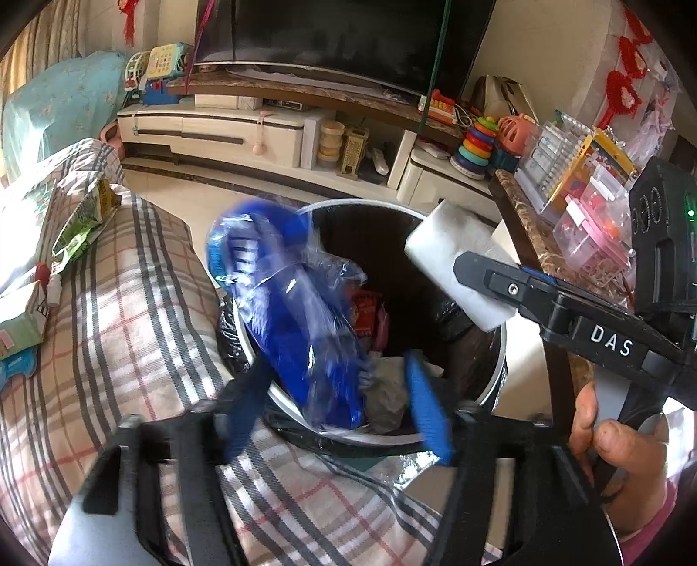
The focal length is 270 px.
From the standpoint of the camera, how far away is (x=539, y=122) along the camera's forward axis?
0.71m

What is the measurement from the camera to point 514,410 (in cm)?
42.8

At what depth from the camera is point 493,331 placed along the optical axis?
0.594 ft

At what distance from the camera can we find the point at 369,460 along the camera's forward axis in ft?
1.00

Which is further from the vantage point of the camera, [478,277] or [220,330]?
[220,330]

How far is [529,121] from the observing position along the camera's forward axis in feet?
2.05

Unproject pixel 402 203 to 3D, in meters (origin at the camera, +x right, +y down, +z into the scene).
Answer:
(0.257, -0.318, 0.980)

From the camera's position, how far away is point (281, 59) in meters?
0.81

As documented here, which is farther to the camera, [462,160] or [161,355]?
[462,160]

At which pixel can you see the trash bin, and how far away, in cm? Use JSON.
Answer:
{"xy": [501, 348], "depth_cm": 16.3}

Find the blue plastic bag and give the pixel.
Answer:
[288, 305]

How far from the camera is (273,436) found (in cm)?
13.4

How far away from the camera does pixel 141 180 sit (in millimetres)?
1007

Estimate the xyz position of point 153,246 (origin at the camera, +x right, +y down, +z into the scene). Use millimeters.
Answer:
(-167, -36, 205)

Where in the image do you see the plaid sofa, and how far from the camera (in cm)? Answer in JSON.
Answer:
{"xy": [131, 314], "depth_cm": 15.3}

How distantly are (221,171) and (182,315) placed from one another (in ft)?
3.77

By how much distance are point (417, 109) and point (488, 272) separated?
98.4cm

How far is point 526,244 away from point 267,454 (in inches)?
21.73

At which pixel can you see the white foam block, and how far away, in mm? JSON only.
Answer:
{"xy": [453, 257], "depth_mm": 137}

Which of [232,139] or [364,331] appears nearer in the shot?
[364,331]

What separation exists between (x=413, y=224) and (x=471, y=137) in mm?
789
